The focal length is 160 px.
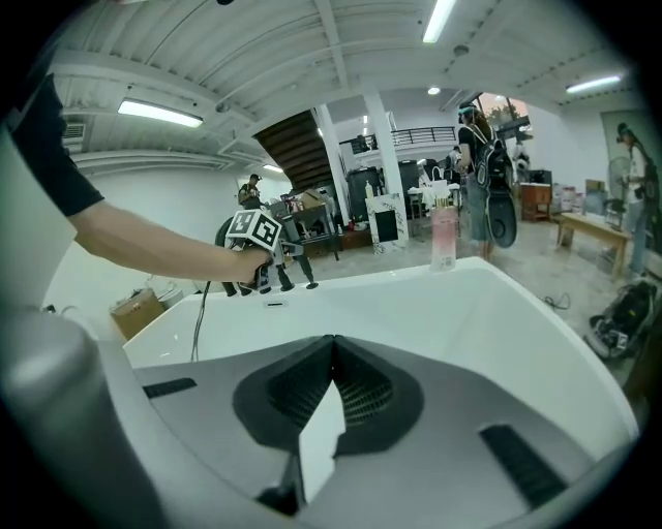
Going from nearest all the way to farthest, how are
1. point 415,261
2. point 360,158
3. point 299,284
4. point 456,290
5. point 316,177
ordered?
point 456,290 < point 299,284 < point 415,261 < point 316,177 < point 360,158

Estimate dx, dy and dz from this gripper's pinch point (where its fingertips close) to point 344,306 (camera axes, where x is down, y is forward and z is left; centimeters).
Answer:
(8.9, 38.3, -4.3)

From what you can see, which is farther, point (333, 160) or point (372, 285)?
point (333, 160)

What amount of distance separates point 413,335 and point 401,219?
1.810 m

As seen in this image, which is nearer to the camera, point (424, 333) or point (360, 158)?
point (424, 333)

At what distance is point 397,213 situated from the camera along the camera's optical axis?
1.925 m

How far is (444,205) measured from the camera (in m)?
0.350

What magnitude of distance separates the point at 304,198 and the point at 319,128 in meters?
1.726

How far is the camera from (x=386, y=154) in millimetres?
1994

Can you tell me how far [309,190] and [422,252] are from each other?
6.643 ft

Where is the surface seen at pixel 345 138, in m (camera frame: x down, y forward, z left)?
(-6.130, 6.551, -0.605)

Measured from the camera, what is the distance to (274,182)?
4.925m

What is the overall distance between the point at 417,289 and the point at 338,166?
3.027 meters

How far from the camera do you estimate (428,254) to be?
1787mm

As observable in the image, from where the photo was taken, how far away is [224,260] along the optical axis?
23.9cm

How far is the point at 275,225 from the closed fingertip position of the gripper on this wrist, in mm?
269

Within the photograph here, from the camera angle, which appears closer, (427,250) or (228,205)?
(427,250)

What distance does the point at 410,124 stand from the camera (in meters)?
5.586

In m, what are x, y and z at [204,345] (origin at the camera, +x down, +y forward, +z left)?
(0.520, 0.738, 0.806)

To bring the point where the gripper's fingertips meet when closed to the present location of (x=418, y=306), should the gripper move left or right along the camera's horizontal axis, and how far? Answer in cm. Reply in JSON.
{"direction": "right", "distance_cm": 27.0}

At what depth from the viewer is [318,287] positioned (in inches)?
20.15

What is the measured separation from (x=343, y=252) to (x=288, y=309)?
2.109 m

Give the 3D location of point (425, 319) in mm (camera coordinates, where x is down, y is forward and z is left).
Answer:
(186, 447, -297)

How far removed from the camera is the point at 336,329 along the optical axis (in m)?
0.516

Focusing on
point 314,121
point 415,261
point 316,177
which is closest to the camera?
point 415,261

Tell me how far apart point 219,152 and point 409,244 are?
392.4 cm

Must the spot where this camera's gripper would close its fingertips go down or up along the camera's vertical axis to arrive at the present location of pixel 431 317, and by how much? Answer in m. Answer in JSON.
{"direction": "down", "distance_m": 0.126}
